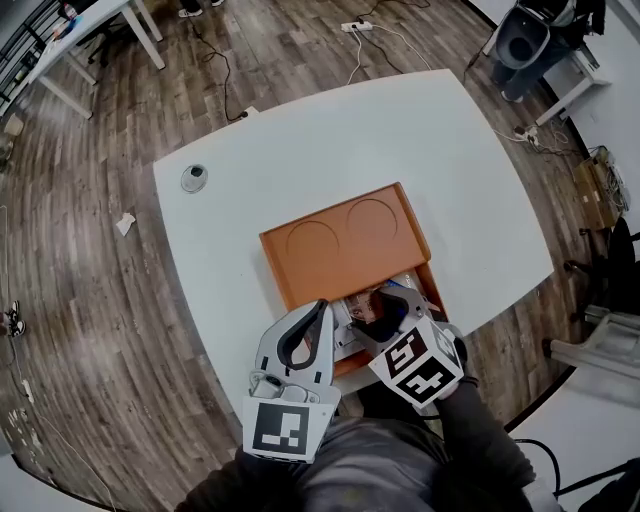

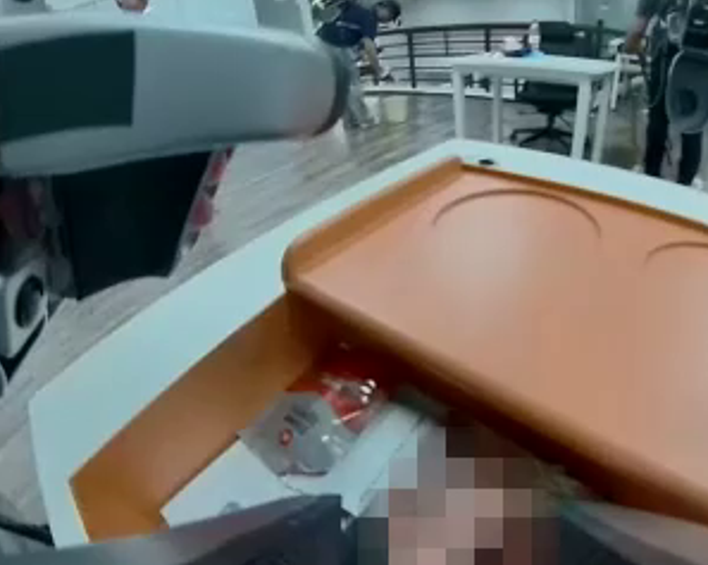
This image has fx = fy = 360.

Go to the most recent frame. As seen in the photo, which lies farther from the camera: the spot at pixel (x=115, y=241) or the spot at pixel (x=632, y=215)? the spot at pixel (x=632, y=215)
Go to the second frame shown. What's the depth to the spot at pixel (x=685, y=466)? 5.6 centimetres
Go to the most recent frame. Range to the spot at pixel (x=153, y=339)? 27.2 centimetres
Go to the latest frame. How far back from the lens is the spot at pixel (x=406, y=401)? 14.7 centimetres
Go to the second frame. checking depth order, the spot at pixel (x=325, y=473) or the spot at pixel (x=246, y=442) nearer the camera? the spot at pixel (x=325, y=473)
